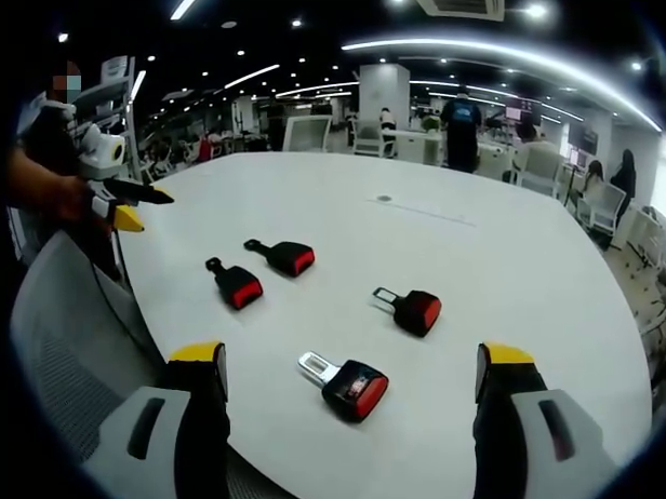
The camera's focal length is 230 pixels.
(1) If I'm looking through this camera, how far away is the spot at pixel (388,203)? A rough figure will do.
Solution: It's roughly 0.66m from the lens.
(2) need distance the spot at pixel (408,217) to the spot at pixel (388,203)
A rough figure will do.
Solution: Close to 0.11m.
(3) Could you estimate how far the spot at pixel (289,281) is from the camera? A rough figure will do.
Solution: Roughly 0.36m from the viewpoint.
(4) Compared with the spot at pixel (171,290), is the spot at pixel (482,320) closer to the camera? True or false?
Solution: true
(5) Order the spot at pixel (377,349) and the spot at pixel (408,217) by distance to the camera: which is closest?
Solution: The spot at pixel (377,349), I think.
(6) What's the camera's distance to the spot at pixel (315,204)? A rough figure will do.
Solution: It's roughly 0.65m from the lens.
